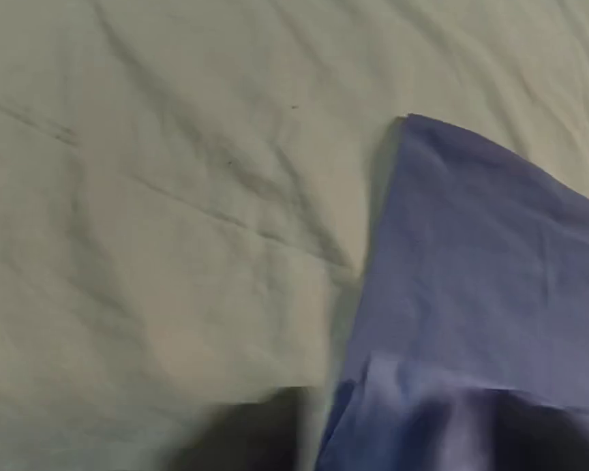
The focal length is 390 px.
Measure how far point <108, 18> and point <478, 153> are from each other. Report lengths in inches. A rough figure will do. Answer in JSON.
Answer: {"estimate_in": 10}
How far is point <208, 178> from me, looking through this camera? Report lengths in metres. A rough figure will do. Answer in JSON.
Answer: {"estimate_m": 0.17}
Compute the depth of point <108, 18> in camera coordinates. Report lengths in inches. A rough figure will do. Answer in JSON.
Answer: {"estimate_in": 9}
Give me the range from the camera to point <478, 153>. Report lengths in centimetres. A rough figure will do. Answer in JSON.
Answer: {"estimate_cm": 19}
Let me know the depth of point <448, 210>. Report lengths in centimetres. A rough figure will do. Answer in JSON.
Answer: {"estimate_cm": 17}
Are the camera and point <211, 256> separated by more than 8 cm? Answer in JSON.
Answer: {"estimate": true}
